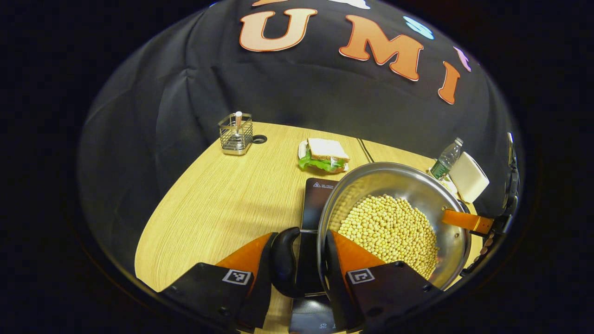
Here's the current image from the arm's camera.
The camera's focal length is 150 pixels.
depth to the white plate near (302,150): 45.7 centimeters
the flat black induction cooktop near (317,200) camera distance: 25.9 centimeters
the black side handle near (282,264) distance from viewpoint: 9.2 centimeters
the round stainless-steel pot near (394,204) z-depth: 21.3 centimeters
